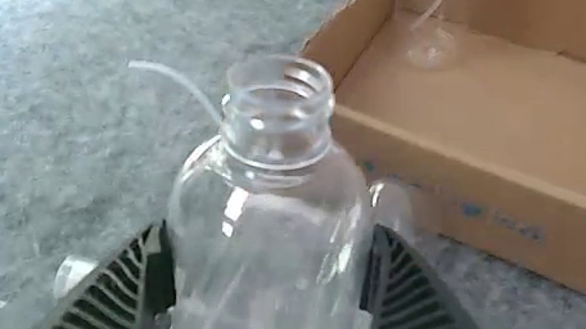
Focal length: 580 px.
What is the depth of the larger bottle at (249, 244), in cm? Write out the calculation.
Physical size ≈ 4.3 cm
Opposite edges: (174, 244), (368, 244)
Size in pixels = 368 - 174 = 194 px
Depth = focal length * physical size / size in pixels = 580 * 4.3 / 194 = 12.9 cm
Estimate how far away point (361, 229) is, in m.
0.127
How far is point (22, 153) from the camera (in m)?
0.341
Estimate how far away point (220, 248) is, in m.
0.121
